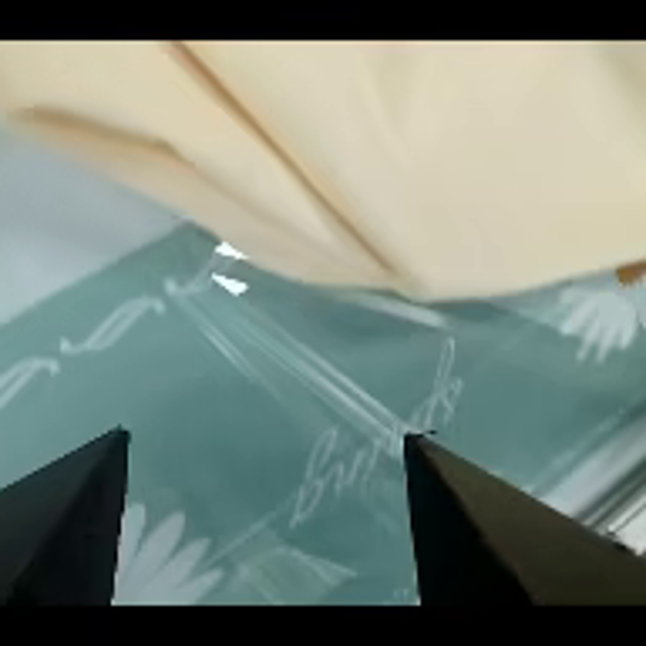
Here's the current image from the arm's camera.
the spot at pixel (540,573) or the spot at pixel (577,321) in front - The spot at pixel (540,573).
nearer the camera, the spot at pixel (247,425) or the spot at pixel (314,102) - The spot at pixel (314,102).
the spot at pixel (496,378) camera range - 36.9 centimeters.
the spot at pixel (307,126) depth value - 24.2 centimeters.
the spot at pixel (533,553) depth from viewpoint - 8.0 centimeters.
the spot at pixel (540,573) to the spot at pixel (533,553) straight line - 0.4 centimeters.
